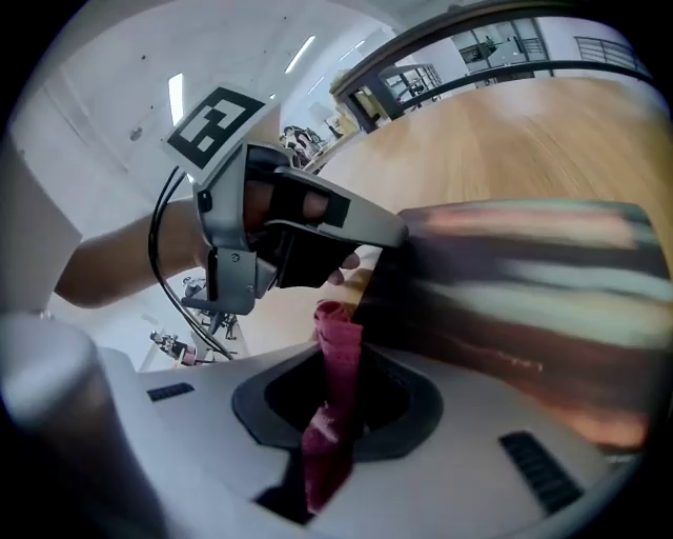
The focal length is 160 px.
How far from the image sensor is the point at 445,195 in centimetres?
13.7

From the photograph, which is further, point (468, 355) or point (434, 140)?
point (434, 140)

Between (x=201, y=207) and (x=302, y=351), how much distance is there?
0.350 feet

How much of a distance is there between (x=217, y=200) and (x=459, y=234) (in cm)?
17.5

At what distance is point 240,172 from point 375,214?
0.318ft

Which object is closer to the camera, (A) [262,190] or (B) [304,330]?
(A) [262,190]

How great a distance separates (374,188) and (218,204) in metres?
0.22

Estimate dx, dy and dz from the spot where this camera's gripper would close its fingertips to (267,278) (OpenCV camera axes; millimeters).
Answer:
(-53, -40, 15)

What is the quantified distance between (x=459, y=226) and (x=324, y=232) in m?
0.11

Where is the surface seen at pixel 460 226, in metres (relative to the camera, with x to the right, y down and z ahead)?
(0.097, -0.029, 0.110)

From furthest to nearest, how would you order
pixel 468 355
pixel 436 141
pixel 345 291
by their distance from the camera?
pixel 436 141, pixel 345 291, pixel 468 355

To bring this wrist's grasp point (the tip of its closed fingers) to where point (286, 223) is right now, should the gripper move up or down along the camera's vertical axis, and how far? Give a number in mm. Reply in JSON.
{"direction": "up", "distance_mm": 81}

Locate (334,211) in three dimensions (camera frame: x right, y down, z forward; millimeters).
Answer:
(-4, -37, 110)

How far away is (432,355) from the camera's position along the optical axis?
79mm

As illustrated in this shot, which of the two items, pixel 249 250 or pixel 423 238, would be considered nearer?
pixel 249 250

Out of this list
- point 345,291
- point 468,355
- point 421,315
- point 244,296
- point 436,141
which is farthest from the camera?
point 436,141

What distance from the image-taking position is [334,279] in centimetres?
15.7

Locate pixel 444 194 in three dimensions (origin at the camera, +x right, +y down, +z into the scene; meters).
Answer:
(0.106, -0.070, 0.138)

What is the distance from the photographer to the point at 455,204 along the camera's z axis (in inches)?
4.81

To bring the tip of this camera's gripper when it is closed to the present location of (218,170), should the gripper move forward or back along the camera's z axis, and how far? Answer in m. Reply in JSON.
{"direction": "back", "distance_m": 0.032}

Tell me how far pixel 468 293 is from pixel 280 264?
141 millimetres

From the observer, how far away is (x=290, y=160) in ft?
0.31

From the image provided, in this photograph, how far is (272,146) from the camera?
83 millimetres

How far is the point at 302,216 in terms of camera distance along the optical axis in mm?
110

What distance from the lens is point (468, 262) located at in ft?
0.30

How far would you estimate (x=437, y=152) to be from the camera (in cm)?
18.2

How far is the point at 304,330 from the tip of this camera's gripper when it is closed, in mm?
70
